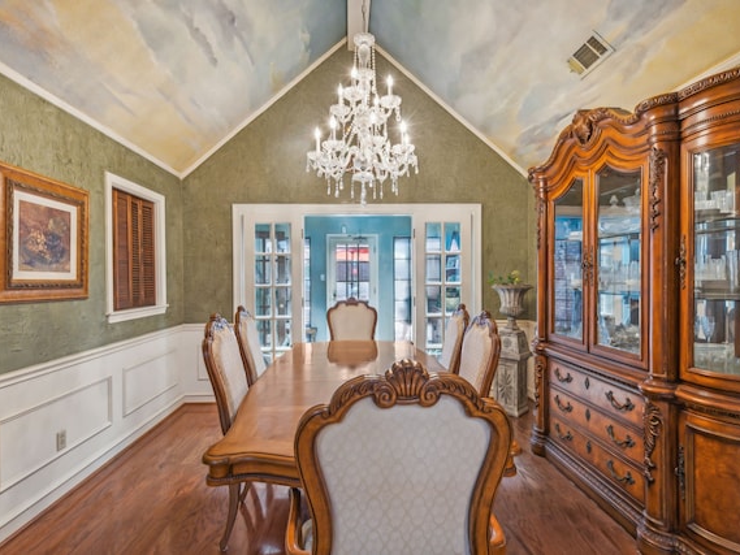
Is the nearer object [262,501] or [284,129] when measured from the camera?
[262,501]

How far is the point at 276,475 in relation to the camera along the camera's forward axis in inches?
52.4

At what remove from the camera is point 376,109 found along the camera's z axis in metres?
2.40

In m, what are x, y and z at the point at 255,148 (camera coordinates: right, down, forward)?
(-1.15, -1.30, 4.03)

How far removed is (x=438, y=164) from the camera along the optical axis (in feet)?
13.6

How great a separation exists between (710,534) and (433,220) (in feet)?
10.0

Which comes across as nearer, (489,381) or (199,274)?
(489,381)

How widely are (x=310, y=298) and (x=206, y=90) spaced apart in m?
3.83

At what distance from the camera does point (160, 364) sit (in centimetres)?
356

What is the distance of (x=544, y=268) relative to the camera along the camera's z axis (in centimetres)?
283

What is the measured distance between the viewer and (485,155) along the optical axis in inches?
164

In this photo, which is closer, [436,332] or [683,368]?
[683,368]

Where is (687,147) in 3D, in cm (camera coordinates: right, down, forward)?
(138, -56, 177)

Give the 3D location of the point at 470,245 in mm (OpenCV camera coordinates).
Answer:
(1039, -339, 4195)

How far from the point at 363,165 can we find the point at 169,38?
1488 mm

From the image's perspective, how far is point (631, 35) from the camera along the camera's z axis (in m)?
2.24

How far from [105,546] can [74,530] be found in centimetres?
28

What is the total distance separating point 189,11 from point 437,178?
2549 millimetres

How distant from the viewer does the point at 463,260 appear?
13.8 feet

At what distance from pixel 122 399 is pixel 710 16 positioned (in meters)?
4.21

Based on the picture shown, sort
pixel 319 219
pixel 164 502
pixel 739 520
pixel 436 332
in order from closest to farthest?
pixel 739 520
pixel 164 502
pixel 436 332
pixel 319 219

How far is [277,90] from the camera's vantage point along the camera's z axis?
3.98 meters

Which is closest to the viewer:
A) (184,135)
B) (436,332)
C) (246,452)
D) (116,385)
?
(246,452)
